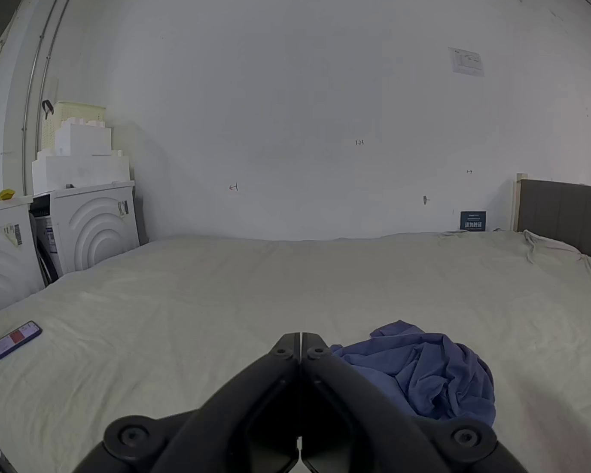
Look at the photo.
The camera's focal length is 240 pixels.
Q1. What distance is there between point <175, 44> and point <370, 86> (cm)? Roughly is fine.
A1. 117 cm

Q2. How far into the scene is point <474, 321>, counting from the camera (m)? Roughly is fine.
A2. 0.40 m

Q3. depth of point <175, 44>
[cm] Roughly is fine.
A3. 104 cm

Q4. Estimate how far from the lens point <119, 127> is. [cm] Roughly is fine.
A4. 121 cm

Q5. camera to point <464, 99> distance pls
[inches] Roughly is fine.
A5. 37 in

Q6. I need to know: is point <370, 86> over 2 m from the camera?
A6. No

